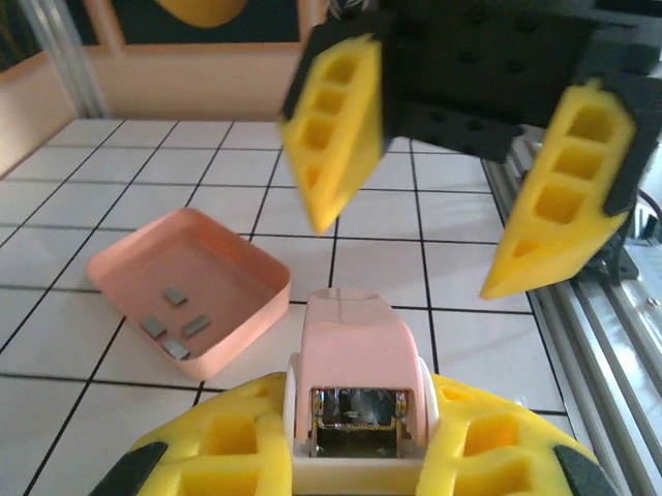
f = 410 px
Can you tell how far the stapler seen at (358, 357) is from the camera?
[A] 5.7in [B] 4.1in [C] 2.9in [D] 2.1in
[C]
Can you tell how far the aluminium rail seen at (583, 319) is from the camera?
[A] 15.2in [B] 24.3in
[A]
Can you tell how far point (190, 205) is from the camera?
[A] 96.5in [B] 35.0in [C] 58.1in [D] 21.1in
[D]
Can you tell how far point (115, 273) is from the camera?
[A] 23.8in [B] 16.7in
[B]
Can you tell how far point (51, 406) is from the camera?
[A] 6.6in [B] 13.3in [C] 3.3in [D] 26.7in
[B]
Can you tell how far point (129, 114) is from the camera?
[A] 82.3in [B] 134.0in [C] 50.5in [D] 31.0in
[D]
